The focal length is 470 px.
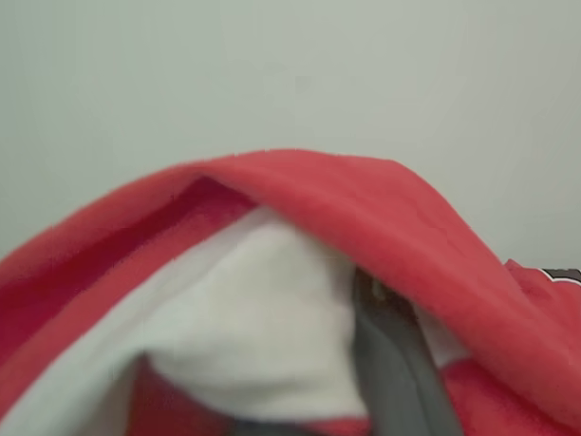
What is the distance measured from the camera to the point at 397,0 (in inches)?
21.24

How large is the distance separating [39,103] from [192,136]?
0.18 m

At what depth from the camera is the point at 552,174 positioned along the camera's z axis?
1.937 ft

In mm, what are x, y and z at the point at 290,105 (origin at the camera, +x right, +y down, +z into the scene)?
(-1, -141, 586)

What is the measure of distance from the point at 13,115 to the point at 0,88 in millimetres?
33

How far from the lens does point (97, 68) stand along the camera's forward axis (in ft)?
1.92

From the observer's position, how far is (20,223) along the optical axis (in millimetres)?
649

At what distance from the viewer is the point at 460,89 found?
1.859 feet

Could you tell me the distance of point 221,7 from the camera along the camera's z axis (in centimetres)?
55.5

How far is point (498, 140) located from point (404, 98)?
0.14 m

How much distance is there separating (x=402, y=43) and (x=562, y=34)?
203 millimetres

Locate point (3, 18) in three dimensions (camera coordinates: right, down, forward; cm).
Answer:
(-33.4, -23.3, 57.2)

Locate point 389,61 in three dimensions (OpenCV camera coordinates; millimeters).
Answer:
(121, -195, 561)

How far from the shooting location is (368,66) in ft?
1.85

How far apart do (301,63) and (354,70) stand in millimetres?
66

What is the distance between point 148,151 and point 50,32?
0.17 metres

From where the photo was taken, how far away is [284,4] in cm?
55.0

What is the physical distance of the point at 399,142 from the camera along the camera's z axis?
1.944ft
